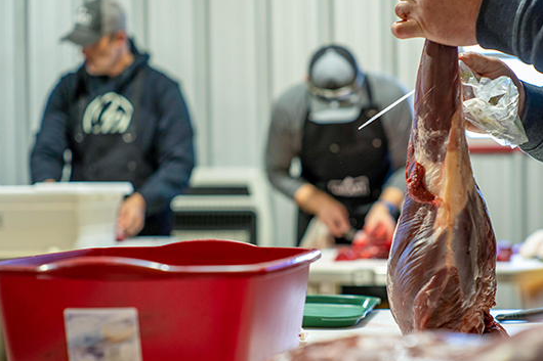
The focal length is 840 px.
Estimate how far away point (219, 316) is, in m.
0.964
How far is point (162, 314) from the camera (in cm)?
96.2
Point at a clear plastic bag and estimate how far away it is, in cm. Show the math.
Position in the image: (493, 106)
Endpoints: (460, 61), (519, 143)
Size in the image = sqrt((519 - 460)^2 + (143 - 61)^2) = 101 px
Real size ≈ 17.8 cm
Depth = focal length * real size / size in the image = 840 * 17.8 / 101 = 148.0 cm
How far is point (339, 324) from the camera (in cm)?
142.7
